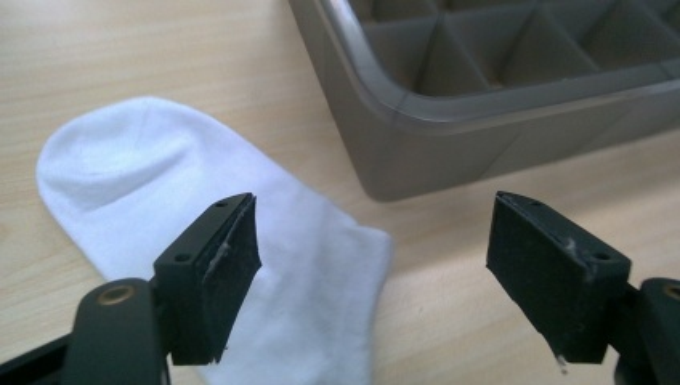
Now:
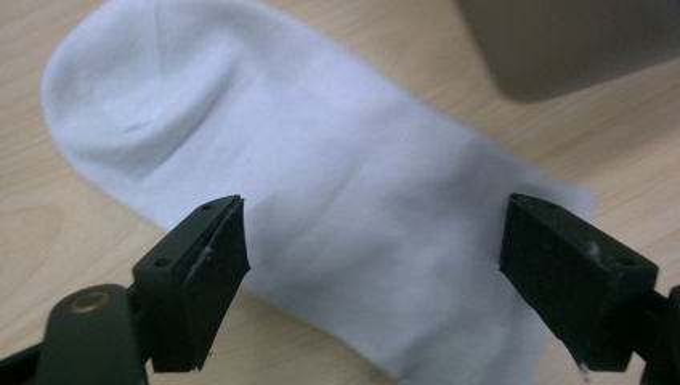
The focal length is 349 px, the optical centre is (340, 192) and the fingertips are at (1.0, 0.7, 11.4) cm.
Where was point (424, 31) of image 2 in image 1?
[321, 152]
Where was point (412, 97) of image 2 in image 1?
[309, 188]
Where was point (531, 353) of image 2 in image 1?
out of view
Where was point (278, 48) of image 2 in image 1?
[216, 145]
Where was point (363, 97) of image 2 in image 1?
[268, 180]
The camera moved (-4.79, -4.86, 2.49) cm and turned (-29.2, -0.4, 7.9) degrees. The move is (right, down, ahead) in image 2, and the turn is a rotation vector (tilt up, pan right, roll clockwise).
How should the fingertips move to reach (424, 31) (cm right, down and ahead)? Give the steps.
In image 1: (321, 152)
Lens distortion: small
With the camera's turn undone = (321, 152) rotated by (29.2, 0.4, -7.9) degrees = (299, -54)
Disparity in x = 299 − 424 = -125 px
Pixels from centre = 299 − 340 = -41 px
Depth = (focal length × move right − pixels from centre × move ahead) / disparity = (349 × (-4.79) − (-41) × 2.49) / (-125) = (-1671.71 − (-102.09)) / (-125) = -1569.62 / (-125) = 12.6 cm
Right of the camera = (x − centre x) × depth / focal length = (424 − 340) × 12.6 / 349 = 3.0 cm
Down from the camera = (y − centre y) × depth / focal length = (31 − 192) × 12.6 / 349 = -5.8 cm
Offset = (right, down, depth) − fingertips = (3.0, -5.8, 12.6) − (1.0, 0.7, 11.4) = (2.0, -6.5, 1.2) cm
Is that point where the fingertips would close? no
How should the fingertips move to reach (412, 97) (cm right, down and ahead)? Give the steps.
In image 1: (309, 188)
Lens distortion: small
With the camera's turn undone = (309, 188) rotated by (29.2, 0.4, -7.9) degrees = (293, -2)
Disparity in x = 293 − 412 = -119 px
Pixels from centre = 293 − 340 = -47 px
Depth = (focal length × move right − pixels from centre × move ahead) / disparity = (349 × (-4.79) − (-47) × 2.49) / (-119) = (-1671.71 − (-117.03)) / (-119) = -1554.68 / (-119) = 13.1 cm
Right of the camera = (x − centre x) × depth / focal length = (412 − 340) × 13.1 / 349 = 2.7 cm
Down from the camera = (y − centre y) × depth / focal length = (97 − 192) × 13.1 / 349 = -3.6 cm
Offset = (right, down, depth) − fingertips = (2.7, -3.6, 13.1) − (1.0, 0.7, 11.4) = (1.7, -4.3, 1.7) cm
Is that point where the fingertips would close? no
